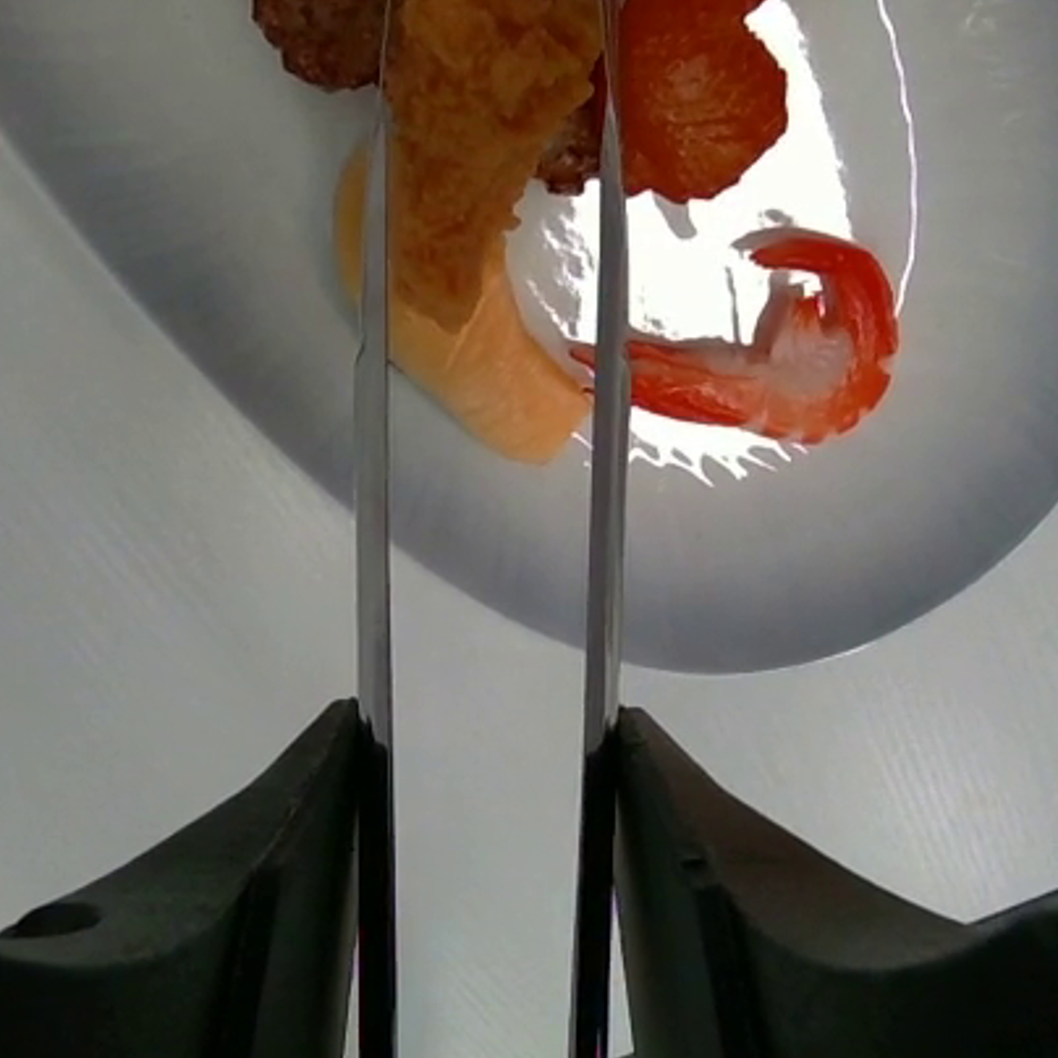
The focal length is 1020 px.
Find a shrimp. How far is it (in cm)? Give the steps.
Pixel: (810, 375)
Endpoints: (745, 427), (785, 232)
Apparent size = sqrt((785 - 745)^2 + (427 - 232)^2) = 199 px
Actual size: about 4.4 cm
Distance from the camera = focal length * actual size / apparent size = 1020 * 4.4 / 199 = 22.6 cm
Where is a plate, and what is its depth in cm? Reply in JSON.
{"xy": [972, 137], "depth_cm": 21.6}
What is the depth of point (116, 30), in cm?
20.0
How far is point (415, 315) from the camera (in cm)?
21.0
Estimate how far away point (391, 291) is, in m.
0.204
